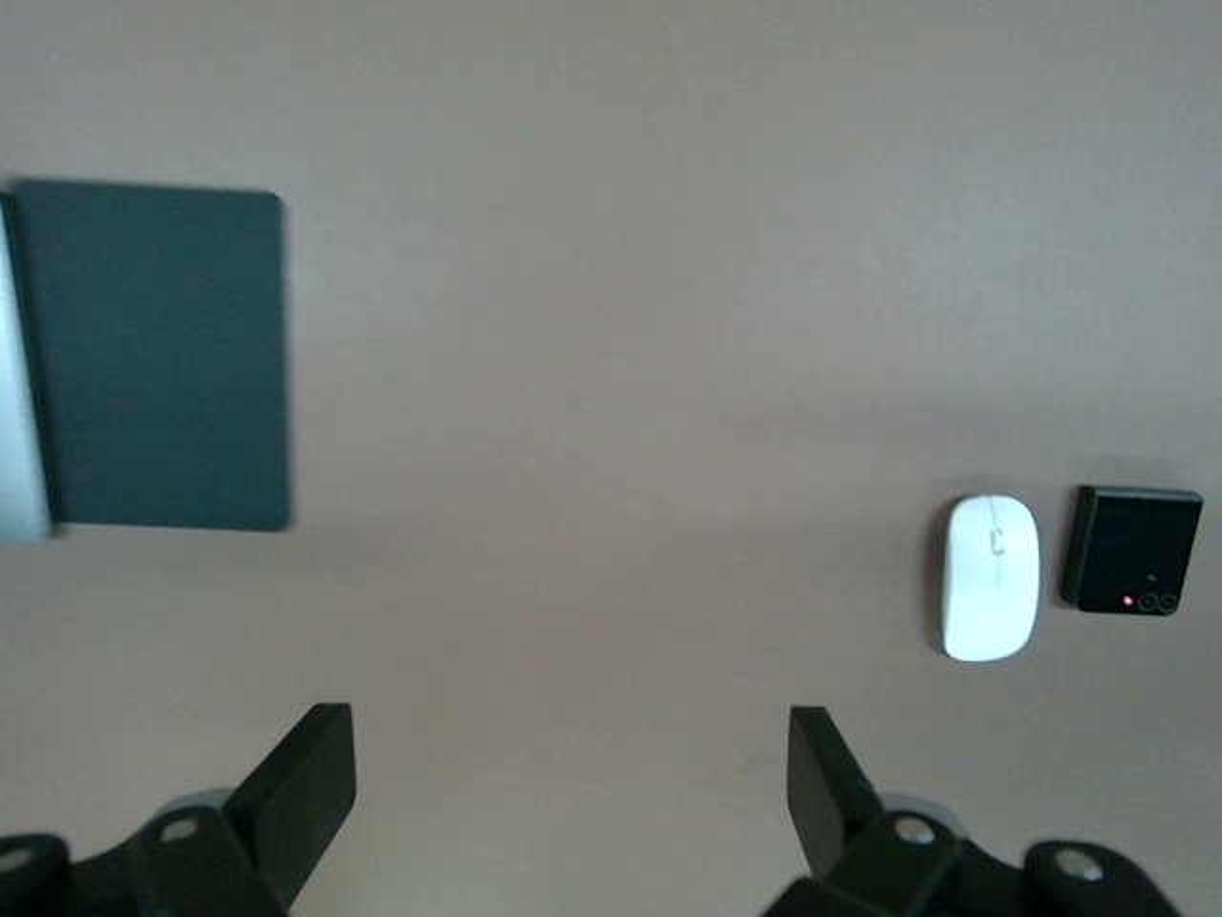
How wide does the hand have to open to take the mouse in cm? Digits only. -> 6.1
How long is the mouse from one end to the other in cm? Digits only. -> 11.1
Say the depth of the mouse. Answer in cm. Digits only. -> 46.6
